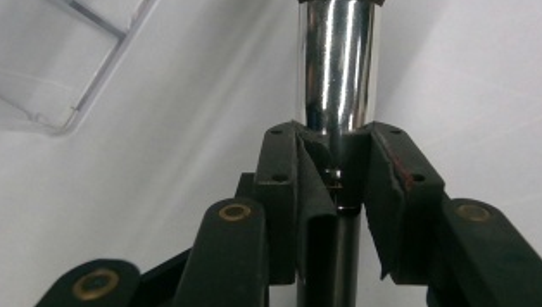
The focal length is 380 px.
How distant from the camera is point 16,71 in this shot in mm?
138

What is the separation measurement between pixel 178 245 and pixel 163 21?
3.11 inches

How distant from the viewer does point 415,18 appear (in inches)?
5.01

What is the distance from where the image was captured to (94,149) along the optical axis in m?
0.135

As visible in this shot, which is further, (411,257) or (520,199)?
(520,199)

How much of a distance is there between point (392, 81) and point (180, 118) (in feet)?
0.247

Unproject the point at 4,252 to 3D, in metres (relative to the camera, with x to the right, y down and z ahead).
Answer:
(-0.092, 0.034, 0.136)

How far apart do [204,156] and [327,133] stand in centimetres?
5.8

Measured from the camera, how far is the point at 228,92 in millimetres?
132

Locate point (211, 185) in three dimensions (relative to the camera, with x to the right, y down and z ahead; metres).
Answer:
(-0.020, 0.011, 0.132)

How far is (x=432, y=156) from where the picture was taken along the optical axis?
0.415 ft

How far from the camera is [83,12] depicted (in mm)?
136

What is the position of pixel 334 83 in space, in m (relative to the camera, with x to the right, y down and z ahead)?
(0.014, -0.015, 0.082)

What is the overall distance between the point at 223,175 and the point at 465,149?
0.276 ft

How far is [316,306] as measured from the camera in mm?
87

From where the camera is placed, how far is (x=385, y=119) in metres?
0.127

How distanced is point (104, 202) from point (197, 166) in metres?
0.035

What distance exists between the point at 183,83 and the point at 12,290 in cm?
9.2

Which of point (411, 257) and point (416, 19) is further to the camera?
point (416, 19)

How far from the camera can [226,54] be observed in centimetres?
13.2
